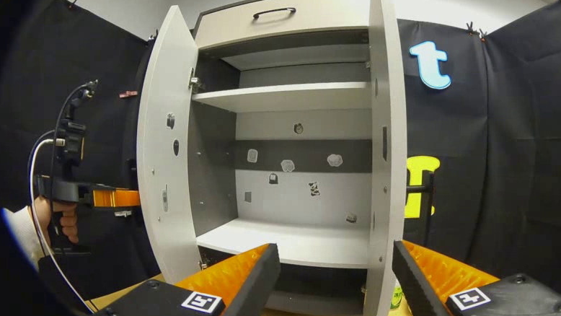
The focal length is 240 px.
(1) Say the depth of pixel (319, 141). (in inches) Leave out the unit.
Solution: 25.3
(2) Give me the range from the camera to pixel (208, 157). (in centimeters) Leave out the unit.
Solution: 58.1
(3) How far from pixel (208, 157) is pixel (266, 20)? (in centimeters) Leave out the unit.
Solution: 39.6
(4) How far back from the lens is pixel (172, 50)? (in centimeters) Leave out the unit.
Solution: 36.5
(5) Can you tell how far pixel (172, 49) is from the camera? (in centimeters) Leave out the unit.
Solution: 36.5
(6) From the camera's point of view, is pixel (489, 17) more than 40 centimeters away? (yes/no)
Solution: Yes
